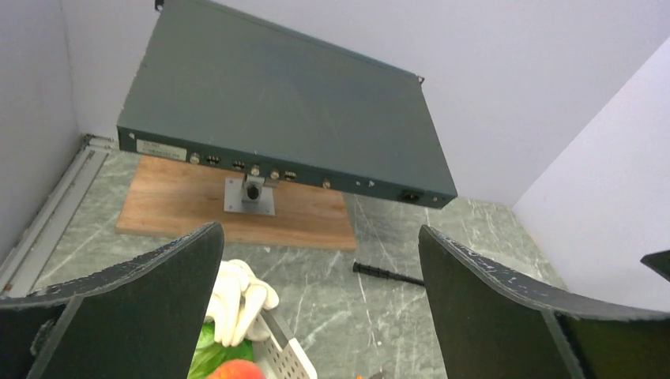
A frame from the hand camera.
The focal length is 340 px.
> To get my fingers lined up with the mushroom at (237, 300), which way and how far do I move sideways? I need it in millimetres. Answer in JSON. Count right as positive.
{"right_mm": -108}
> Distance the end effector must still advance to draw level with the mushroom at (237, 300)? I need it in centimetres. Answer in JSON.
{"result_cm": 7.1}
